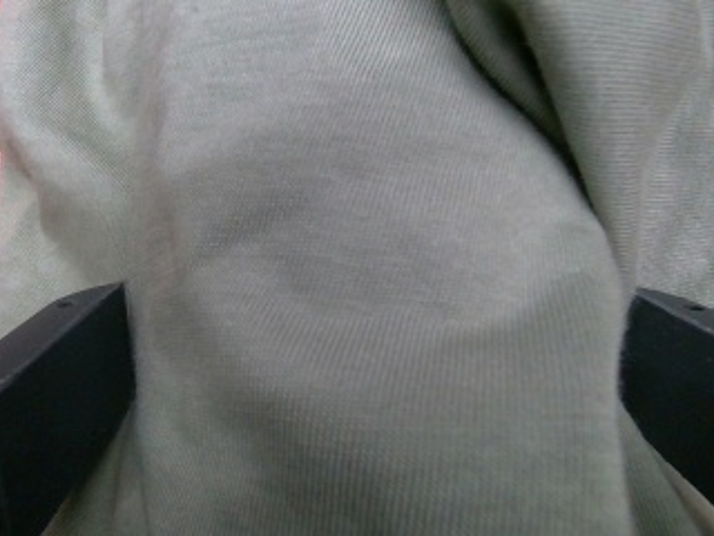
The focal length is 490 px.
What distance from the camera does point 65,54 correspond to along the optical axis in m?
0.09

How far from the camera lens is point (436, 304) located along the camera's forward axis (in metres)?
0.07

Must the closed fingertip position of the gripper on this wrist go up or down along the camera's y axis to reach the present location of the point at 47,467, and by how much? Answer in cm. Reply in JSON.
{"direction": "down", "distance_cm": 1.9}

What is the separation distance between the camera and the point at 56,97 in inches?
3.64

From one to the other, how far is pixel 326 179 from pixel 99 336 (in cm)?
4.4

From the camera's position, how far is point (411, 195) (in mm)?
68

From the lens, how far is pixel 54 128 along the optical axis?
90mm

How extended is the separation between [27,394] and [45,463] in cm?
1.0

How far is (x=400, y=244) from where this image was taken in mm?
67

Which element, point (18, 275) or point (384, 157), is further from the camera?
point (18, 275)

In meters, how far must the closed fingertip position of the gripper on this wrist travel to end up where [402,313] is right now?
0.05

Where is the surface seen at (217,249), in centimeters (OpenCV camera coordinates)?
(-2.0, -0.3, 6.9)

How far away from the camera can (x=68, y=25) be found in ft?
0.31

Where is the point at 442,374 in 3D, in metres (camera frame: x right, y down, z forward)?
(0.010, 0.013, 0.061)

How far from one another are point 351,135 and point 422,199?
0.045ft

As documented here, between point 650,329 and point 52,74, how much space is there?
11.9 cm

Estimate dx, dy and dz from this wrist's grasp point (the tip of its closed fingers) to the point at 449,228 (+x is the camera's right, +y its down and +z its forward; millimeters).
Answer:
(11, -13, -46)

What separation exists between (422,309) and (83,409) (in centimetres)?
5.2

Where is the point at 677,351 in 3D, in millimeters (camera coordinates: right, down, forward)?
(49, 13, 77)

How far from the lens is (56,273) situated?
90 millimetres

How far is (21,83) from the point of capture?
9.1cm

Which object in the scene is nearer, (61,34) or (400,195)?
(400,195)
